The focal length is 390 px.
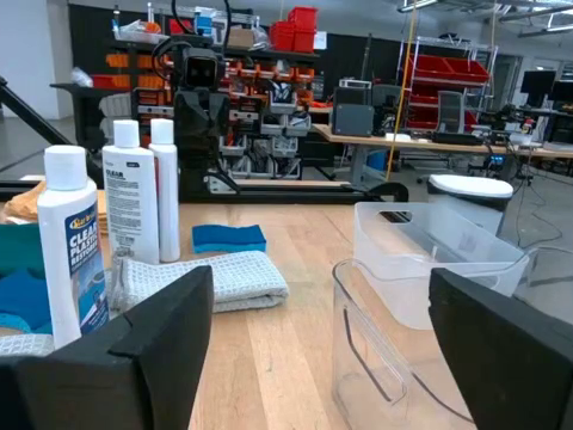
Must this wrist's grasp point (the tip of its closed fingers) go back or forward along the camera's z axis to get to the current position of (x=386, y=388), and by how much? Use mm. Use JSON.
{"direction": "forward", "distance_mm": 206}

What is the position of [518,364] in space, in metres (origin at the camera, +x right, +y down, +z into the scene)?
(0.043, 0.028, 0.071)

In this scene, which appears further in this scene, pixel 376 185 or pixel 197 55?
pixel 376 185

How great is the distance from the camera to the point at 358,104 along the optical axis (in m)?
2.45

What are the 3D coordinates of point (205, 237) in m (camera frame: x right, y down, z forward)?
(-0.117, 0.032, 0.563)

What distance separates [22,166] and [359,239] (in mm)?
3938

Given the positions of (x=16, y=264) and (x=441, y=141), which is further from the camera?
(x=441, y=141)

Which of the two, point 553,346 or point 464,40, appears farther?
point 464,40

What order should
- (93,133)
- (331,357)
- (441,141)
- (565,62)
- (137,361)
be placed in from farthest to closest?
(565,62) → (93,133) → (441,141) → (331,357) → (137,361)

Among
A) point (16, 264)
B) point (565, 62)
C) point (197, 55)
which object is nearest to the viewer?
point (16, 264)

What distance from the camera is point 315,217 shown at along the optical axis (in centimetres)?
71.1

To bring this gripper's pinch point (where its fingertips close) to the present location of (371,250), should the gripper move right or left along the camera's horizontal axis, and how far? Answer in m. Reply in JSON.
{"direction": "right", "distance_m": 0.093}

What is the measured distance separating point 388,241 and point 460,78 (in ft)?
15.95

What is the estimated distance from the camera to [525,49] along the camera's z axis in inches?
196.50

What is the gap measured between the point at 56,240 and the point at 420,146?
7.958 ft

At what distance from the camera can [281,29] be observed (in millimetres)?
2286

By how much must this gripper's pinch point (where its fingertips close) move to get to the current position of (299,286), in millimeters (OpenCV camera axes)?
(4, 66, 357)

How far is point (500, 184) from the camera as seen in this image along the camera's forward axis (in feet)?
7.17

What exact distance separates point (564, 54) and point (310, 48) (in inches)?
174.54

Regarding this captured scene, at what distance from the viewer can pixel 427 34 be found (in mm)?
5087

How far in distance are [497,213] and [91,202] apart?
2.23 meters

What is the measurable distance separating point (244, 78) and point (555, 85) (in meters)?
4.50

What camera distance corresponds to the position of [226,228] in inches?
23.15

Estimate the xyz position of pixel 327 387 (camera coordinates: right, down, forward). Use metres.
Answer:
(0.033, 0.141, 0.313)

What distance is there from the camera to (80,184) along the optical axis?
27.9 centimetres

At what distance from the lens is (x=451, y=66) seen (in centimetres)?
474.0

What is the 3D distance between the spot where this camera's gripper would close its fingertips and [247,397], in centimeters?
22.7
